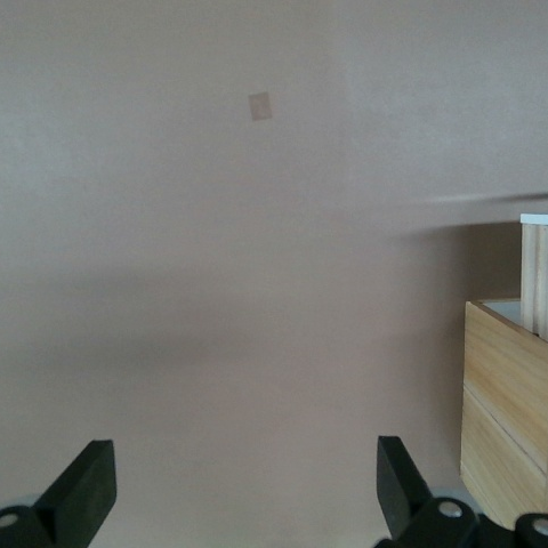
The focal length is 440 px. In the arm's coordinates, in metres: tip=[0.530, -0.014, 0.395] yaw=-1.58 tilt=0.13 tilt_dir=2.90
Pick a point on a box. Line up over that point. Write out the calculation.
Box: at (546, 424)
Spot straight below the gripper: (277, 261)
Error right in the picture: about 0.239 m
Error up in the picture: about -0.116 m
Picture right, in the arm's axes = (cos(yaw), sin(yaw)) = (cos(-1.58), sin(-1.58)) = (-0.009, -1.000)
Picture up, in the arm's axes = (-sin(yaw), cos(yaw)) = (1.000, -0.009)
Move = error right * picture right + error up * picture up = 0.239 * (-0.009, -1.000) + (-0.116) * (1.000, -0.009) = (-0.118, -0.238) m
Target = tip + move = (0.530, -0.014) + (-0.118, -0.238) = (0.412, -0.252) m
Length of the move = sqrt((-0.118)^2 + (-0.238)^2) = 0.266 m
Lined up before the move (within 0.02 m)? 0.266 >= 0.02, so no
